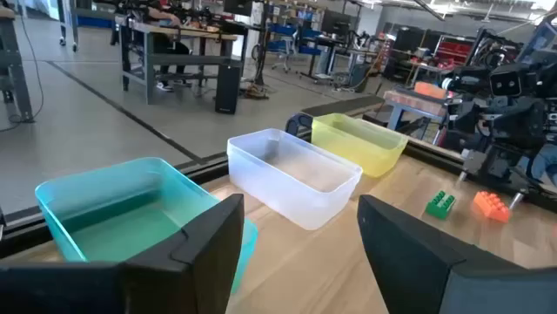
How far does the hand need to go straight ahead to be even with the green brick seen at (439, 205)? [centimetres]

31.9 cm.

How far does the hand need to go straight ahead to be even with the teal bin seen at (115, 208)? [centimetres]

19.0 cm.

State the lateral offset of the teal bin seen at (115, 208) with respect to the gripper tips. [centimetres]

Left: 20.3 cm.

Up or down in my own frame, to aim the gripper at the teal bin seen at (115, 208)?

Down.

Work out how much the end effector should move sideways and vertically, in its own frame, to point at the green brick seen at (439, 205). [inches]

Right: 10.1 in; down: 6.9 in.

